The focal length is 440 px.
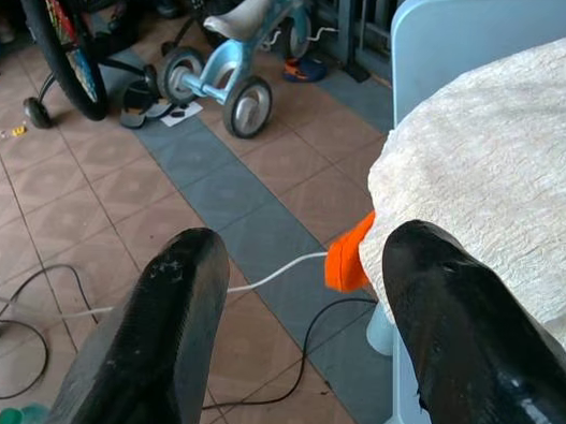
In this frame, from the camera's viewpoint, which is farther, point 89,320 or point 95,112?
point 95,112

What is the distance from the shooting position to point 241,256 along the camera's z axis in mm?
1000

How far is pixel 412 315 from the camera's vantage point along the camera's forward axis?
8.7 cm

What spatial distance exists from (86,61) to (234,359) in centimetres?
95.1

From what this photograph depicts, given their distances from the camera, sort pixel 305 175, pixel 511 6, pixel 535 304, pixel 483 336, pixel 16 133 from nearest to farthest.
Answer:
1. pixel 483 336
2. pixel 535 304
3. pixel 511 6
4. pixel 305 175
5. pixel 16 133

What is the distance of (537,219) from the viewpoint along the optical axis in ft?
0.712

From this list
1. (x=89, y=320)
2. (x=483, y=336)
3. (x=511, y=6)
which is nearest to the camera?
(x=483, y=336)

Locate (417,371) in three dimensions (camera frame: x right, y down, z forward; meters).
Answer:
(0.028, 0.033, 0.088)

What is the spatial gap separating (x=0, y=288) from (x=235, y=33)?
0.850 meters

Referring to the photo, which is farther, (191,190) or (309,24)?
(309,24)

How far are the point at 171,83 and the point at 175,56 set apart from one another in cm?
7.6

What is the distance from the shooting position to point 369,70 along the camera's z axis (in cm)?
133.8

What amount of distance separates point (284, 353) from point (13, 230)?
0.770 m

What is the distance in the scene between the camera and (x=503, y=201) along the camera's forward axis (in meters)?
0.235

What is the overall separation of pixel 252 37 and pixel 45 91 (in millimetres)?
649

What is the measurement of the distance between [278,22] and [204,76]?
0.889ft

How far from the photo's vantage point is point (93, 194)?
1151 mm

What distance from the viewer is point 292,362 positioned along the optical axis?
2.792 ft

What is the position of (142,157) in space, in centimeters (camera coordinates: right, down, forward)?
(-39.3, -15.3, 122.0)

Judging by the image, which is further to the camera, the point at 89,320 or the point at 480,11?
the point at 89,320

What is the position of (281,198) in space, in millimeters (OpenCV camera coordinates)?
(-2, -34, 1086)

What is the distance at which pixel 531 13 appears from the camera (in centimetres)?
39.0

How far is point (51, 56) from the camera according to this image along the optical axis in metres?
1.062
